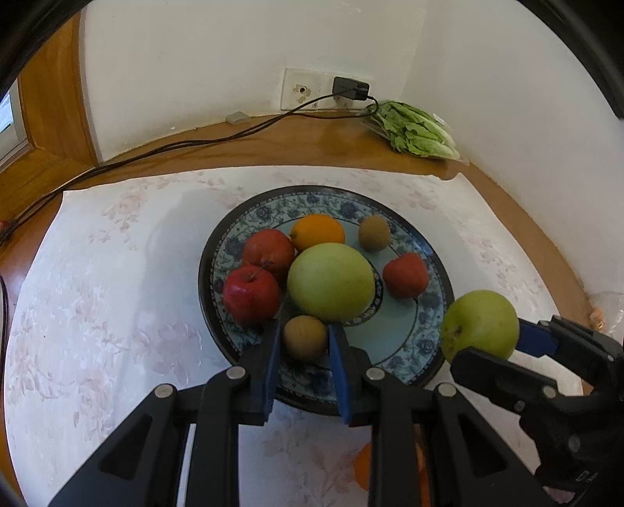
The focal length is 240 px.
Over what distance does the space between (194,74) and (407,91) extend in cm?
58.5

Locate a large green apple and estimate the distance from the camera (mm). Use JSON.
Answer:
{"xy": [330, 281], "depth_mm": 115}

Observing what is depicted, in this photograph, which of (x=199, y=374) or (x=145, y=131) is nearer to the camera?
(x=199, y=374)

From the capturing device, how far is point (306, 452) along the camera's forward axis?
97 millimetres

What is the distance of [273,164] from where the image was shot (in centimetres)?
26.5

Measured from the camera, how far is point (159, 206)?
190mm

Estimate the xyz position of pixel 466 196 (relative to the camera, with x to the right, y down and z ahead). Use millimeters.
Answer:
(256, -109, 297)

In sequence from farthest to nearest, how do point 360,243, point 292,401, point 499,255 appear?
point 499,255 > point 360,243 > point 292,401

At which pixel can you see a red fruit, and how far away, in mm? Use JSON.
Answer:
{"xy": [405, 275], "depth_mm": 145}

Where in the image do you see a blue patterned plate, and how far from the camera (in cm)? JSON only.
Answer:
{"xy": [424, 332], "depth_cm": 14.2}

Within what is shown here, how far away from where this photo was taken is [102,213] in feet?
0.563

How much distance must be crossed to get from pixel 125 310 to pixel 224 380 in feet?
0.343

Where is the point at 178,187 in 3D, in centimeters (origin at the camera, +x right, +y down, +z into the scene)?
(-12.7, -8.2, 21.3)

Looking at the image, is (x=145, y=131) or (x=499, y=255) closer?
(x=499, y=255)

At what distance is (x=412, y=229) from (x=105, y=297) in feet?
0.817

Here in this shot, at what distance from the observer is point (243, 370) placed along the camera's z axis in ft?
0.258

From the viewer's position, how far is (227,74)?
0.902 ft

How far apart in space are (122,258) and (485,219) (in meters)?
0.427

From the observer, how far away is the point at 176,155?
0.847 feet

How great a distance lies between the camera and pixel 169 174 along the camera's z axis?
226 mm
